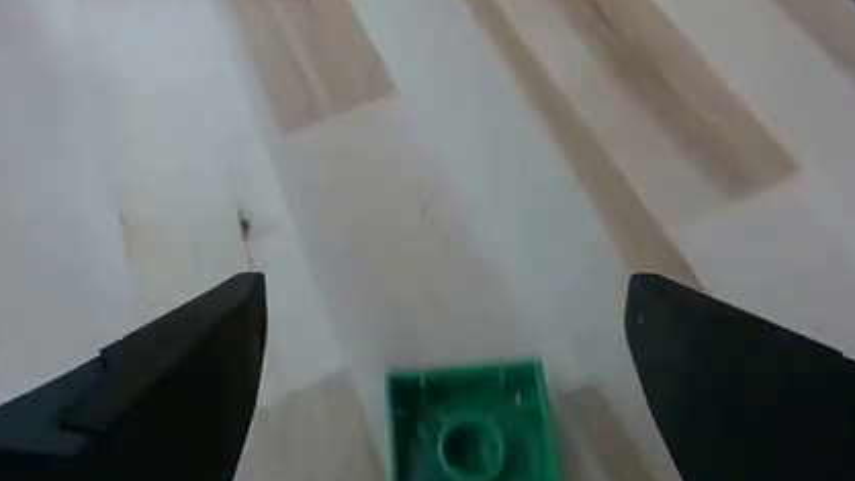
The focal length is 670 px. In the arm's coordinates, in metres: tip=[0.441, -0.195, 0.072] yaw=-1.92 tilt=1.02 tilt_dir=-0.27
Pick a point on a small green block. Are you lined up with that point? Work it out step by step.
Small green block: pixel (477, 449)
Going straight down, the gripper lands at: (461, 387)
Offset right in the image ≈ 0.002 m
Offset up in the image ≈ -0.012 m
Image right, in the arm's axes = (cos(yaw), sin(yaw)) = (cos(-1.92), sin(-1.92)) = (-0.342, -0.940)
Image up, in the arm's axes = (-sin(yaw), cos(yaw)) = (0.940, -0.342)
Move = offset right × image right + offset up × image up = 0.002 × (-0.342, -0.940) + (-0.012) × (0.940, -0.342) = (-0.012, 0.002) m
New position = tip + move = (0.441, -0.195) + (-0.012, 0.002) = (0.429, -0.193) m
Length of the move = √((-0.012)² + 0.002²) = 0.012 m
Lined up (within 0.02 m)? 0.012 < 0.02, so yes
